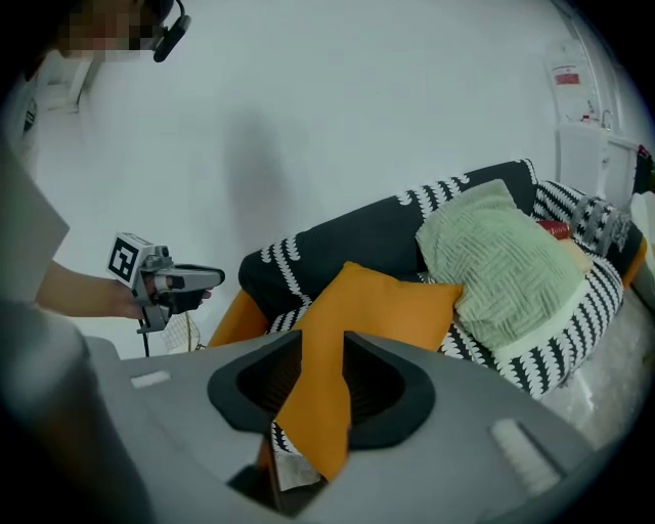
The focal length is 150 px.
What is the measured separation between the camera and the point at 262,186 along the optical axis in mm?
539

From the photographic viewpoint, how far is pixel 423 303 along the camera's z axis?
0.996 feet

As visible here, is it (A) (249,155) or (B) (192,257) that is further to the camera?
(B) (192,257)

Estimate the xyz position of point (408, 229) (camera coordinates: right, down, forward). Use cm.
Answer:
(30.5, -9.9, 51.2)

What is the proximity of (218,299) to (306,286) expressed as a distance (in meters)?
0.685

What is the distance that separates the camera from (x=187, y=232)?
63.8 cm

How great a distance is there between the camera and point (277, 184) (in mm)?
535

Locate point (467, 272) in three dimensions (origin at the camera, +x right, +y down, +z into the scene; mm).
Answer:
(361, 39, 307)

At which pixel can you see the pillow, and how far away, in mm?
(398,308), 316 mm

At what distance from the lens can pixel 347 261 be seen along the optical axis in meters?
0.587

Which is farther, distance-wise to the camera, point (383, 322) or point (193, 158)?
point (193, 158)

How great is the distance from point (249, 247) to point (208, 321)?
2.946 ft

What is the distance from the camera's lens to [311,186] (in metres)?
0.537

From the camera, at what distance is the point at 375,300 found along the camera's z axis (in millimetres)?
358

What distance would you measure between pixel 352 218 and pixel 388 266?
23.0 centimetres

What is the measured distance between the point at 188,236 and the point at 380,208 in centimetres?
92.0

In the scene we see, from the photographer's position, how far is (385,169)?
0.487 metres

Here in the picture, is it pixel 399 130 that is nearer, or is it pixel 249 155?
pixel 399 130
